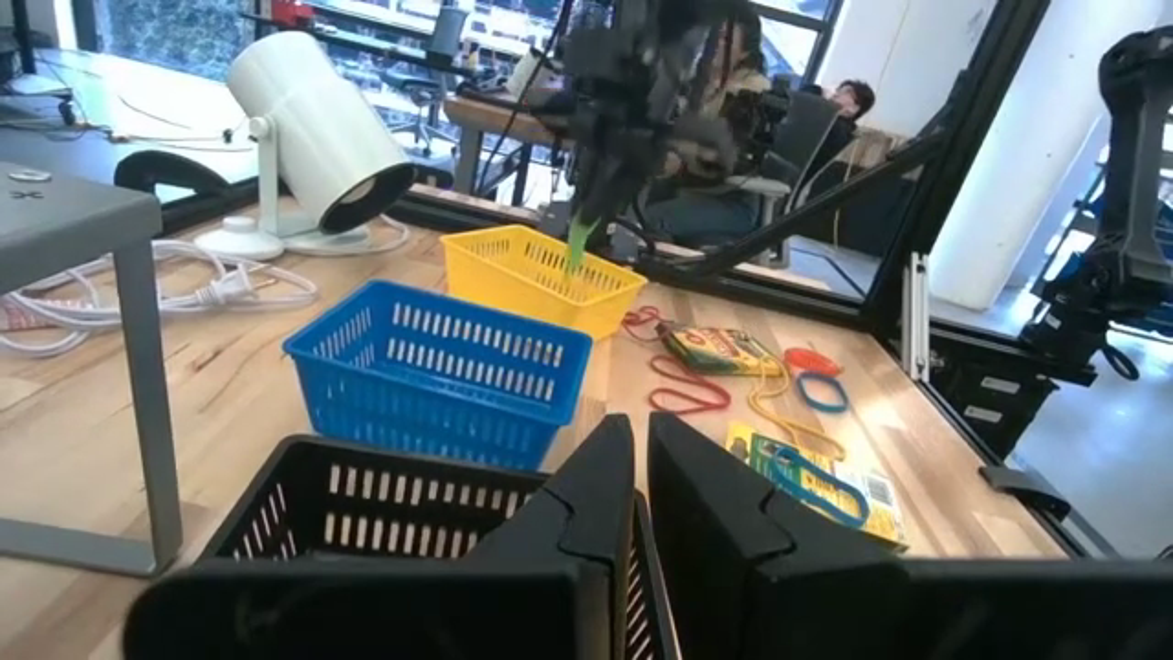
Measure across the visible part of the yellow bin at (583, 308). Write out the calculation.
True span ≈ 16.4 cm
Opposite edges: (443, 247), (631, 305)
Apparent span = √((631 − 443)² + (305 − 247)²) = 197 px
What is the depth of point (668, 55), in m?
0.41
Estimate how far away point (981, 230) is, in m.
3.58
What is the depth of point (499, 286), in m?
0.48
